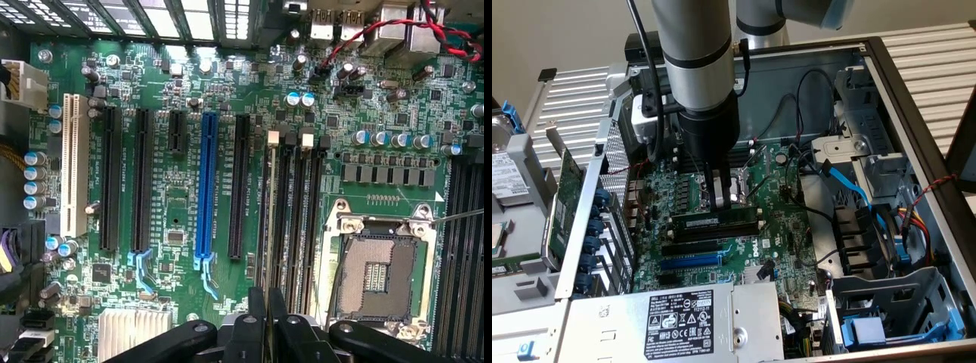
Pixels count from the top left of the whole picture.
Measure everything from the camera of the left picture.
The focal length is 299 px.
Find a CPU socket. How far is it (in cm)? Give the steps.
Position in the image: (379, 271)
Edges: (315, 261), (431, 274)
Size in the image = sqrt((431 - 315)^2 + (274 - 261)^2) = 117 px
Physical size: about 8.1 cm
Depth = focal length * physical size / size in the image = 299 * 8.1 / 117 = 20.7 cm
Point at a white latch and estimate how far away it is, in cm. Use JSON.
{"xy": [274, 139], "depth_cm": 17.4}
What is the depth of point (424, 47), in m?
0.161
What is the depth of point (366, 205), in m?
0.196
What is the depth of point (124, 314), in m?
0.192
